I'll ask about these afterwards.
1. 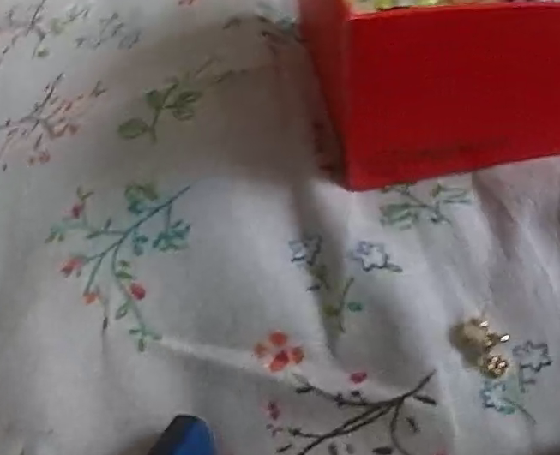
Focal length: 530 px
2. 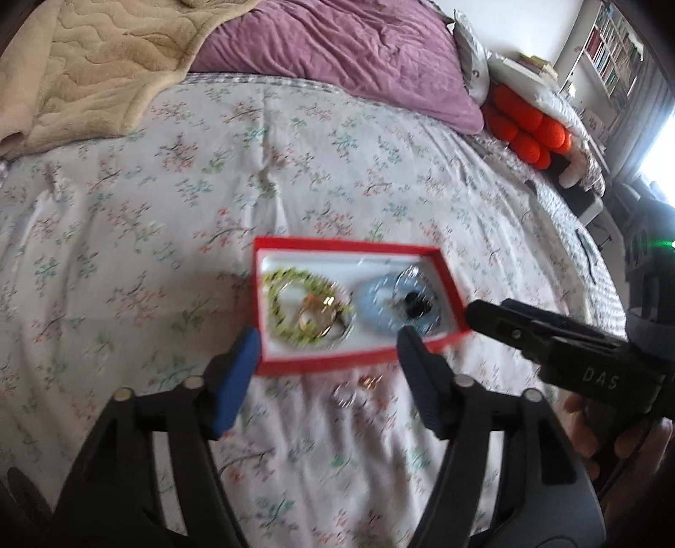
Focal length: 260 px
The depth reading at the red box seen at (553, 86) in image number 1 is 12.3 centimetres.
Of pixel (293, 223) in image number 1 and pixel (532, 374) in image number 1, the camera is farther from pixel (293, 223) in image number 1.
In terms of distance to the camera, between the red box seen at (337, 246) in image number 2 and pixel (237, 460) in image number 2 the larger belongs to the red box seen at (337, 246) in image number 2.
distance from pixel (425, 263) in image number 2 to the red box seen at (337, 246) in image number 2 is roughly 9.5 centimetres
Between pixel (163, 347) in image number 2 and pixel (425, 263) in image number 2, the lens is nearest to pixel (163, 347) in image number 2.
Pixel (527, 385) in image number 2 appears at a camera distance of 23.6 centimetres.
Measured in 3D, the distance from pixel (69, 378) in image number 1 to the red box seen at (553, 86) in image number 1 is 14.7 centimetres.
